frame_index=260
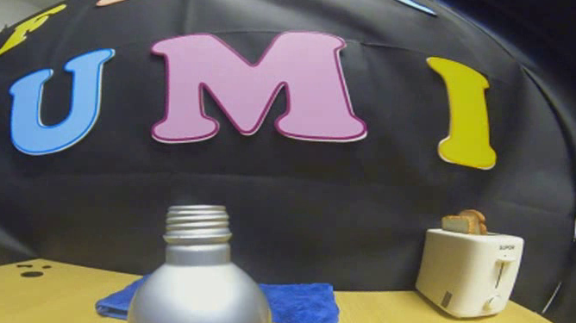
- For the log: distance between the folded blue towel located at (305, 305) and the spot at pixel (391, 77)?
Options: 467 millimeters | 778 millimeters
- 467 millimeters
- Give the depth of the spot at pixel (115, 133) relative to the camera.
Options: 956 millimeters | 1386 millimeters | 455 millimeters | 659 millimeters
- 455 millimeters
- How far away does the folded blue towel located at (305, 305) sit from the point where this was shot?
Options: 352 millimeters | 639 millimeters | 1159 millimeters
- 352 millimeters
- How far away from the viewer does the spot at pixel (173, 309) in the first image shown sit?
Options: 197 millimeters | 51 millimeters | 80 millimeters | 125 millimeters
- 80 millimeters
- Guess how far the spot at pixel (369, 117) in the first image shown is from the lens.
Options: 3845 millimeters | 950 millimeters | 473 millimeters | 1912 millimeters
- 473 millimeters
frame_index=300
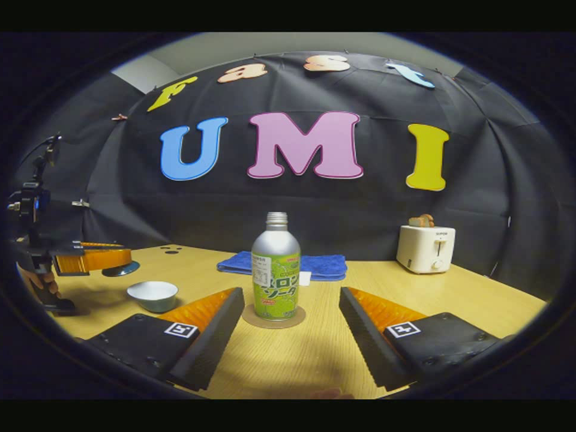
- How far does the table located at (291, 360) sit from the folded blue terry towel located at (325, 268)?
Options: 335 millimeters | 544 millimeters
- 335 millimeters
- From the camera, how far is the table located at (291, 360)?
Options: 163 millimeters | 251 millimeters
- 163 millimeters
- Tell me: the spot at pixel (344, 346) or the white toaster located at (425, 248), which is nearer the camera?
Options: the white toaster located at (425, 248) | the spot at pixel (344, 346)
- the spot at pixel (344, 346)
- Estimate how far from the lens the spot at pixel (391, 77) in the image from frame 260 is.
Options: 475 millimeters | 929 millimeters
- 475 millimeters
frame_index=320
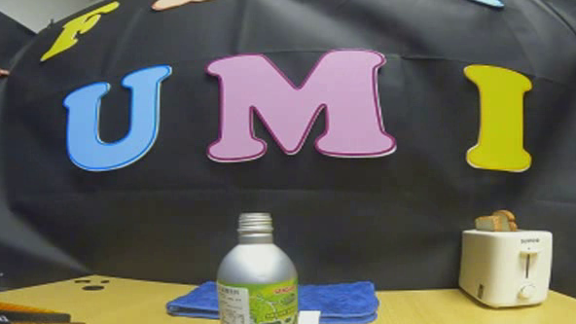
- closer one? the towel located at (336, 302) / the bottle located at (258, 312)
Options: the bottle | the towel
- the bottle
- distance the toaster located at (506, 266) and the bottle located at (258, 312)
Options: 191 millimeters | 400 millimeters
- 400 millimeters
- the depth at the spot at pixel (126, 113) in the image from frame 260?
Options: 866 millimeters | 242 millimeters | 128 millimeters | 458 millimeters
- 458 millimeters
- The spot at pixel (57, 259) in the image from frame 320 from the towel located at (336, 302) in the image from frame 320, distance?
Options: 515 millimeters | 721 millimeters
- 721 millimeters
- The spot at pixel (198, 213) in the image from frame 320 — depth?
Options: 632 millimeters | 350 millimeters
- 632 millimeters
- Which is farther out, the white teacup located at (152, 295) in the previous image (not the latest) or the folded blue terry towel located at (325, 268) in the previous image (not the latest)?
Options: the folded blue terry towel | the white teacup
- the folded blue terry towel
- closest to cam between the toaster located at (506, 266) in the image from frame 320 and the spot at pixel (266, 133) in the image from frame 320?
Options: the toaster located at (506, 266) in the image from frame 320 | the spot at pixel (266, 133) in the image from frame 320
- the toaster located at (506, 266) in the image from frame 320
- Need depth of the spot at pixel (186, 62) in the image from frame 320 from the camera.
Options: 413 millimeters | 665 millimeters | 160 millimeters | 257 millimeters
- 665 millimeters
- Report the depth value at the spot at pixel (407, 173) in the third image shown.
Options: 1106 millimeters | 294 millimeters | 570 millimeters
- 570 millimeters
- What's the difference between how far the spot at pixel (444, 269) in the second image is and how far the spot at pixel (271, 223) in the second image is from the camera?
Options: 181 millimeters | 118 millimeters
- 118 millimeters
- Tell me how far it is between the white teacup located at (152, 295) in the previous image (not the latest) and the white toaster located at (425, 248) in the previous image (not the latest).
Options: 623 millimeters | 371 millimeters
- 623 millimeters
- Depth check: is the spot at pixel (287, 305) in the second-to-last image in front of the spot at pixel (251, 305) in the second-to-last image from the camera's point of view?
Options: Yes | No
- Yes
